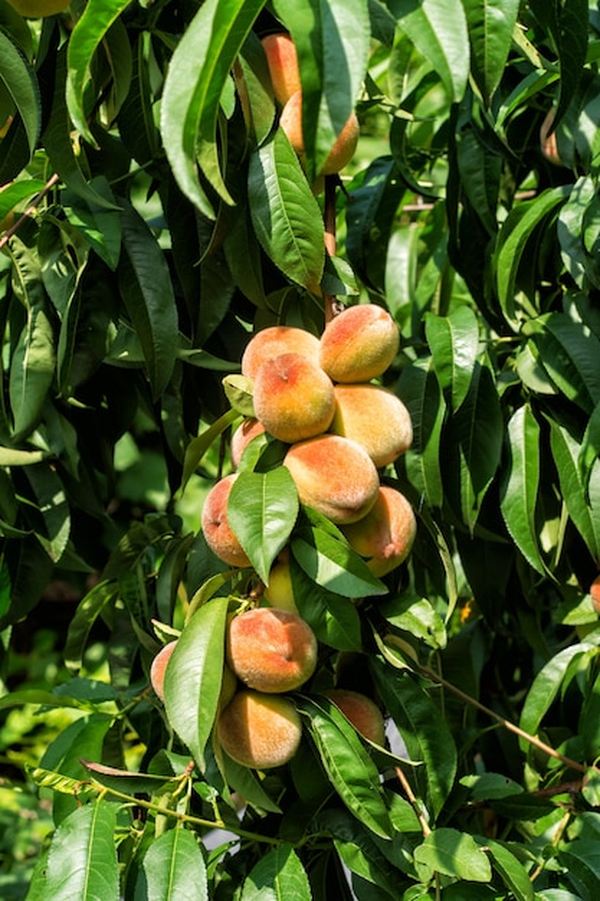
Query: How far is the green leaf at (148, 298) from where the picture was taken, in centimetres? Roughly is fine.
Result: About 117 cm.
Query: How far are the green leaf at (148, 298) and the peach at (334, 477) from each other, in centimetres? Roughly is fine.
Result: About 24 cm.
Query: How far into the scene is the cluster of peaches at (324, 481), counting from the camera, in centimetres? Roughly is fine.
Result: About 100 cm.
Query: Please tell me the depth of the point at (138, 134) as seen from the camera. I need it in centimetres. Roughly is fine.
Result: About 120 cm.
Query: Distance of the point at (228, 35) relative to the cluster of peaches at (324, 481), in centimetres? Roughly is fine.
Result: About 27 cm.
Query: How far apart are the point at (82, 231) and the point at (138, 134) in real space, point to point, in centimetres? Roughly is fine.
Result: About 9 cm.
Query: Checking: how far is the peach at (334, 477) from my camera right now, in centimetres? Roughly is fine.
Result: About 100 cm.
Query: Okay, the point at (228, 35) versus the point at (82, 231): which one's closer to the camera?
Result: The point at (228, 35).
